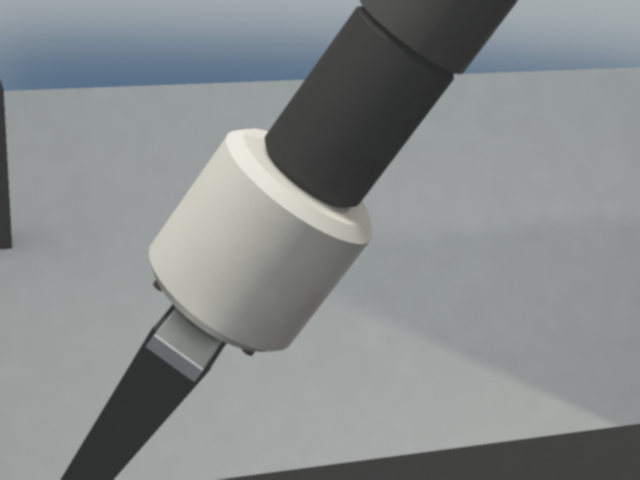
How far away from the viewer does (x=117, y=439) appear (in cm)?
45.1

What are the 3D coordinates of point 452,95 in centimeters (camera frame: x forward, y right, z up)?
(489.0, 52.2, 56.9)

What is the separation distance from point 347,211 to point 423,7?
0.255ft

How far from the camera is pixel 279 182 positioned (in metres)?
0.411

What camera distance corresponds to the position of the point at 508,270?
10.560 ft

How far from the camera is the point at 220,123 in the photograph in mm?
4392

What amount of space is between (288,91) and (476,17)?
4485mm

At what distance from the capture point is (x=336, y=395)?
2551 millimetres

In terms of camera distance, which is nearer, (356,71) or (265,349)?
(356,71)

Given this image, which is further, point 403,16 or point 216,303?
point 216,303

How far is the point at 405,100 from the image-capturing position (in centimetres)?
40.6

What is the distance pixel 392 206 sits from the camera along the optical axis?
3645mm

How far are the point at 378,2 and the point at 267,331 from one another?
0.118 m

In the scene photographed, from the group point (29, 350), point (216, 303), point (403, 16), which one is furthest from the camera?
point (29, 350)

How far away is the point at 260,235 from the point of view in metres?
0.412

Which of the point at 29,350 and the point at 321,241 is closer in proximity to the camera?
the point at 321,241

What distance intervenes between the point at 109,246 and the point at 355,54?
2.918 metres

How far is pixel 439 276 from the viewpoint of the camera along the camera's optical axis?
3163 millimetres

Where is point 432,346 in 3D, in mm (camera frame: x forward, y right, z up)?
(2783, 252, -239)

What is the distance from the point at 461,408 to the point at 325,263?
84.45 inches

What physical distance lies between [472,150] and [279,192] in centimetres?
384.3

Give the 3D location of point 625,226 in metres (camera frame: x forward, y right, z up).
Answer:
(3.564, 0.876, 0.039)

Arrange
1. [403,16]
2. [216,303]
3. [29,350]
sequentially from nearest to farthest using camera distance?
[403,16] < [216,303] < [29,350]
